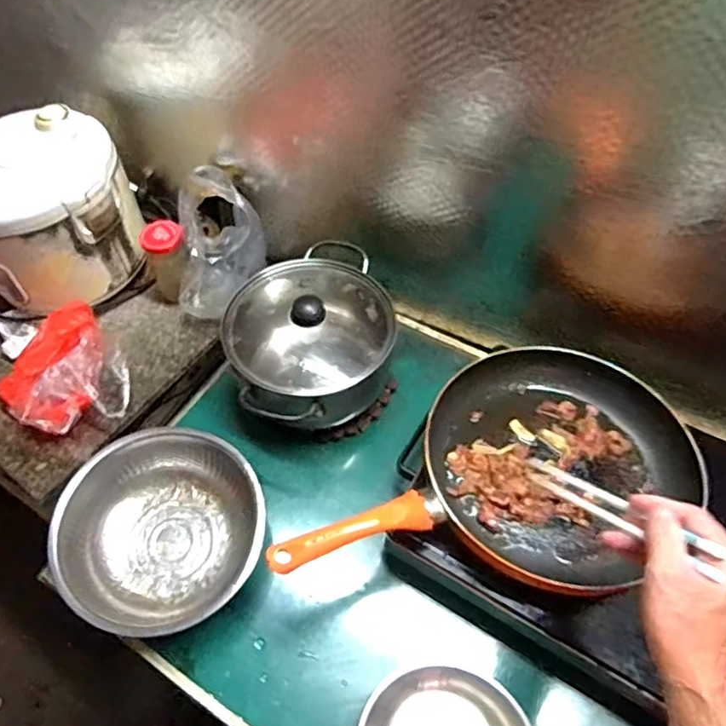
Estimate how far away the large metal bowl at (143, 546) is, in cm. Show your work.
Opposite edges: (47, 533), (265, 533)
Real size ≈ 25.4 cm
Size in the image = 265 − 47 = 218 px
Focal length ≈ 580 px
Distance from the camera = focal length × real size / size in the image = 580 × 25.4 / 218 = 67.6 cm
